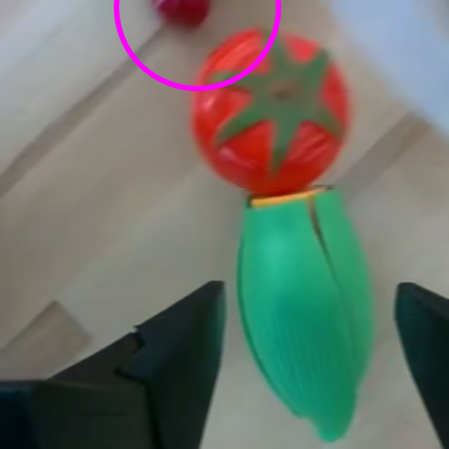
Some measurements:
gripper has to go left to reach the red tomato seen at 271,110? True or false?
true
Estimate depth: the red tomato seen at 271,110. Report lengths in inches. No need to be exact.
5
